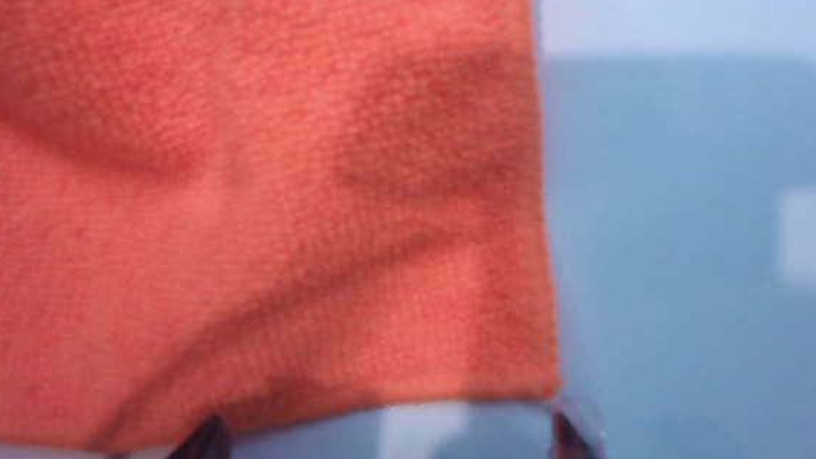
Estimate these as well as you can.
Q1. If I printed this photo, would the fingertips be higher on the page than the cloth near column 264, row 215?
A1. No.

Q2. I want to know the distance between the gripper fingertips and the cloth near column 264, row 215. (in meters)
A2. About 0.041 m.

